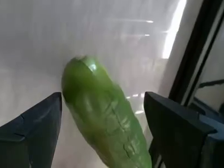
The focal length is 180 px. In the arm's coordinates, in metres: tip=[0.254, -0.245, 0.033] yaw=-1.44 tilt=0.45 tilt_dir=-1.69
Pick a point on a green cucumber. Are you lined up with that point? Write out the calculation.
Green cucumber: pixel (104, 117)
Going straight down, the gripper lands at: (104, 97)
Error right in the image ≈ -0.002 m
Error up in the image ≈ -0.012 m
Image right, in the arm's axes = (cos(yaw), sin(yaw)) = (cos(-1.44), sin(-1.44)) = (0.130, -0.991)
Image up, in the arm's axes = (-sin(yaw), cos(yaw)) = (0.991, 0.130)
Move = error right × image right + error up × image up = -0.002 × (0.130, -0.991) + (-0.012) × (0.991, 0.130) = (-0.012, 0.000) m
Goal = tip + move = (0.254, -0.245) + (-0.012, 0.000) = (0.242, -0.245) m
Distance to move = √((-0.012)² + 0.000²) = 0.012 m
Lined up (within 0.02 m)? 0.012 < 0.02, so yes
